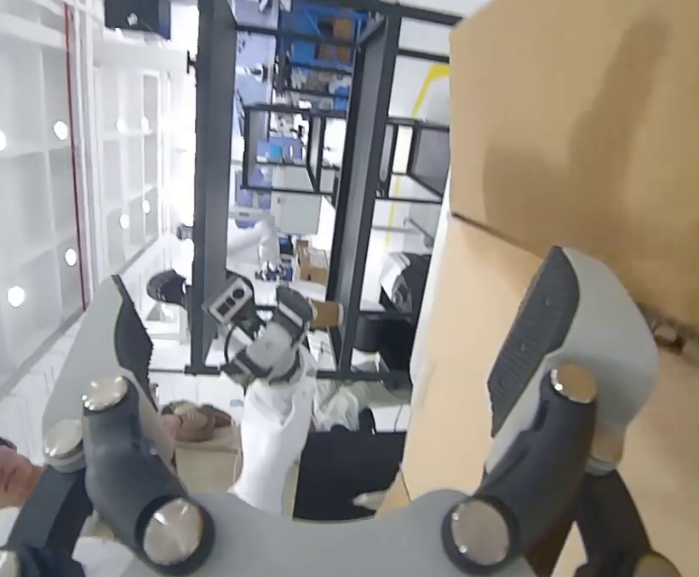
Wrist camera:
The spot at pixel (149, 482) closer than the spot at pixel (363, 70)? Answer: Yes
I need the actual distance from the spot at pixel (509, 455) to the spot at pixel (363, 70), not the on-screen one. Report lengths in centimetres. No need to be exact. Tell me briefly. Answer: approx 99 cm
Say how far the spot at pixel (149, 482) is from the spot at pixel (535, 62). Report lengths in centimetres. No need to be exact. Tell me briefly. Answer: Close to 18 cm.
Now find how far the spot at pixel (604, 476) is from the spot at pixel (698, 561). Report lengths in centimetres. No need to be exact. Answer in a sentence. Answer: The distance is about 7 cm.
How far from the camera would you say the spot at pixel (682, 435) is (centimetres)? No need to be exact. Tell me briefly. Answer: Close to 12 cm.
I'm trying to figure out if the spot at pixel (604, 476) or the spot at pixel (698, 561) is closer to the camera. Which? Answer in a sentence. Answer: The spot at pixel (604, 476) sits closer.
What distance is the spot at pixel (535, 62) from the camera at (centimetres)? No need to be exact. Tell me briefly. Answer: Looks like 16 cm.
Depth to the spot at pixel (509, 455), please. Report lengths in centimetres. No need to be exact. Tell me briefly. Answer: 7 cm or so.
